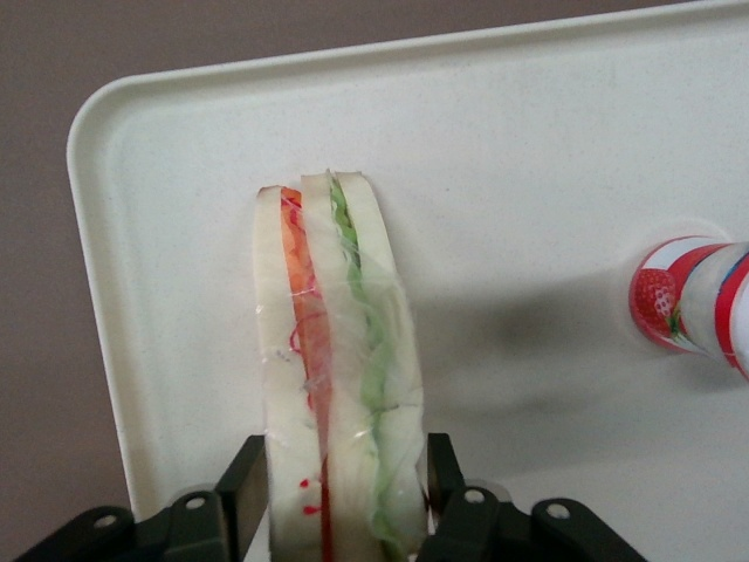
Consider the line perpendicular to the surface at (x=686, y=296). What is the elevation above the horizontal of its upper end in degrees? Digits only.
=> 2
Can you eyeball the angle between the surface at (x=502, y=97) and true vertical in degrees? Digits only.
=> 89
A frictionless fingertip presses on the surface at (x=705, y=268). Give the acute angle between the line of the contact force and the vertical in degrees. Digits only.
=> 89
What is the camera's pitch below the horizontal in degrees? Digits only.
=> 85
